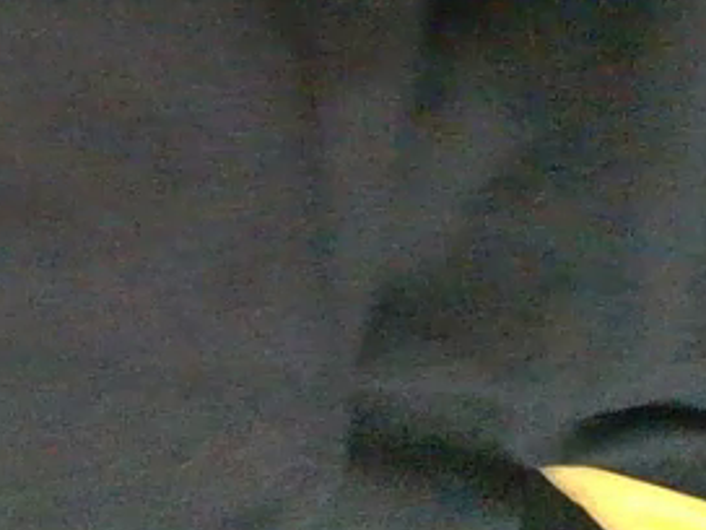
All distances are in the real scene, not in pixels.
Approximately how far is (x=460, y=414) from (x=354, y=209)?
38 mm

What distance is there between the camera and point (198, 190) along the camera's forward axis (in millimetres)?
161

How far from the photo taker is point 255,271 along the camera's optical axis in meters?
0.17

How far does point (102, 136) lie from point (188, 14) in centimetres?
2.4

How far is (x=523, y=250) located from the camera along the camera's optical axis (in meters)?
0.17

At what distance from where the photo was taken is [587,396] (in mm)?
174

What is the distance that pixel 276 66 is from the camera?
0.506 feet

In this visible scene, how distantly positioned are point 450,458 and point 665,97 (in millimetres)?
66

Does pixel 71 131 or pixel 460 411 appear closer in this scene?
pixel 71 131

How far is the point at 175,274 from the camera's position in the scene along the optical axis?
0.544 ft

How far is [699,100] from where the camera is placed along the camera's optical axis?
0.16 m

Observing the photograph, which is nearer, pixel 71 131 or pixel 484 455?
pixel 71 131

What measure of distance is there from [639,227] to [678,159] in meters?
0.01

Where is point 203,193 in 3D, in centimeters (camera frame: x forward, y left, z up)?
(16.1, 2.4, 1.1)

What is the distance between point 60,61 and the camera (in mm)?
150

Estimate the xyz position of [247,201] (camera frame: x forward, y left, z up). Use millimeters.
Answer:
(162, 17, 10)

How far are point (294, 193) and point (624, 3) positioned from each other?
0.186 ft

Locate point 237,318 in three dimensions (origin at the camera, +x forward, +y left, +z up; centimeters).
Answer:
(16.9, 1.9, -0.9)

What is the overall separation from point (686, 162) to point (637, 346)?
0.099 ft

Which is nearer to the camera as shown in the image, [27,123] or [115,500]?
[27,123]

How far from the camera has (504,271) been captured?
0.17 metres
